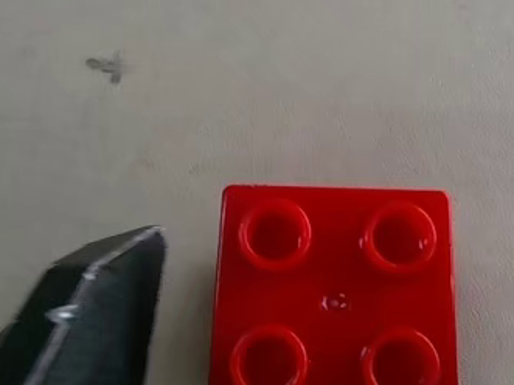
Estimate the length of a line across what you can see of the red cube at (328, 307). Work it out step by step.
True size ≈ 3.5 cm
Endpoints: (215, 305), (454, 311)
Size in pixels = sqrt((454 - 215)^2 + (311 - 305)^2) = 239 px
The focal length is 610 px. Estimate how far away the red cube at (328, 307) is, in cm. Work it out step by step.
Depth = focal length * true size / size in pixels = 610 * 3.5 / 239 = 8.9 cm
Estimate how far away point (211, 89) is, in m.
0.128
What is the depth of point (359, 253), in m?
0.091
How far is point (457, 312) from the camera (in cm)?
11.1
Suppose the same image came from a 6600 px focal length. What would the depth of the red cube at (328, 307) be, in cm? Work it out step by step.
Depth = focal length * true size / size in pixels = 6600 * 3.5 / 239 = 96.7 cm
